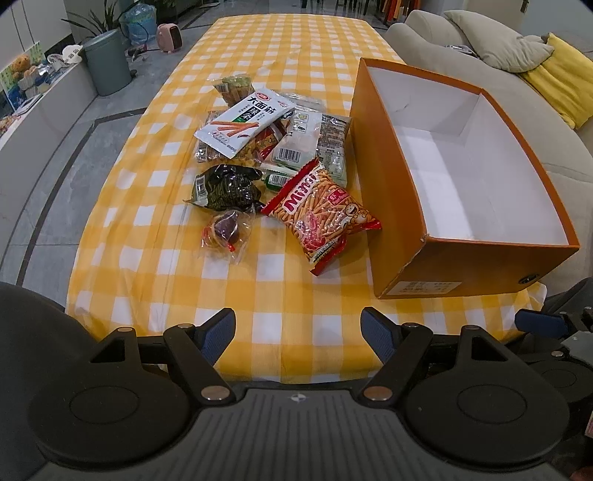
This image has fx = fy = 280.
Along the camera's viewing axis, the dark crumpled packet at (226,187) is 11.2 inches out.
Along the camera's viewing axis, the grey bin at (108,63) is 41.8 inches out.
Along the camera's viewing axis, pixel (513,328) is 9.5 inches out.
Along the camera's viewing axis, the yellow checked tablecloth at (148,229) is 11.2 inches out.
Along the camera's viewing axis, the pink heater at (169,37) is 53.8 inches out.
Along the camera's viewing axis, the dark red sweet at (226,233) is 9.8 inches out.
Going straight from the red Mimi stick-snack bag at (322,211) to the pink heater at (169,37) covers 80.4 inches.
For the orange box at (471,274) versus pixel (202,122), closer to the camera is the orange box at (471,274).
